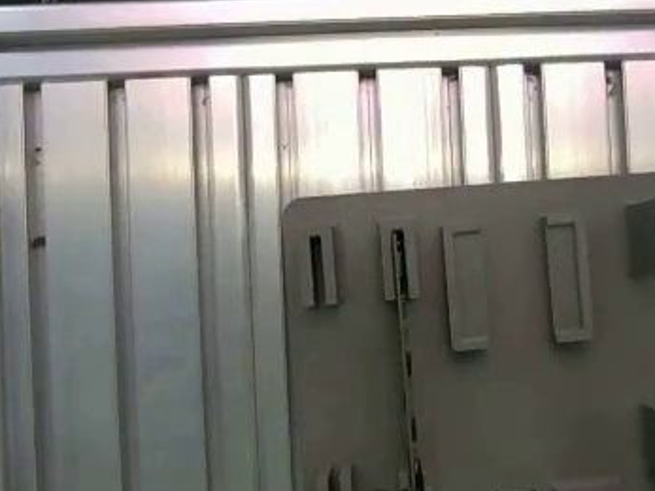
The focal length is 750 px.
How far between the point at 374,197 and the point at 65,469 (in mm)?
192

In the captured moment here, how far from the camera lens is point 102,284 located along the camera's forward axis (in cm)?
36.5

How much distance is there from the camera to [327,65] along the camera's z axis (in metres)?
0.359

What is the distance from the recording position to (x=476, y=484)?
0.342 m

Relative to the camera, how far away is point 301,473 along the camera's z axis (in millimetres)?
357

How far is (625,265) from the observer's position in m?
0.339

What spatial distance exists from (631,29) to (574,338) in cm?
15.4

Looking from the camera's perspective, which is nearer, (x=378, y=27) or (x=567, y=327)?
(x=567, y=327)

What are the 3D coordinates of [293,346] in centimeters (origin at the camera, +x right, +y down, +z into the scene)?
(-1.5, 4.7, 35.2)

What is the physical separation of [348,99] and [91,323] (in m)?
0.161

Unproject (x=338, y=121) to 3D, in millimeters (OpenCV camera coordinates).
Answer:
(6, -59, 359)

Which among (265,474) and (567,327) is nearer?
(567,327)

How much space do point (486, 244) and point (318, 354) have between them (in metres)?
0.093

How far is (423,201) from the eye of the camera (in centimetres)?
34.6

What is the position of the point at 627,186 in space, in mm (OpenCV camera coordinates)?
(142, -28, 340)

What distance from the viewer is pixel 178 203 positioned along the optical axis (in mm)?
363

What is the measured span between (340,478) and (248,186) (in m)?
0.141

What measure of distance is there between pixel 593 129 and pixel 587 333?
3.88 inches

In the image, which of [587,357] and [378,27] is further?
[378,27]

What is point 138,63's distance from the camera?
0.365 metres

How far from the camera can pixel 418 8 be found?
35.4cm
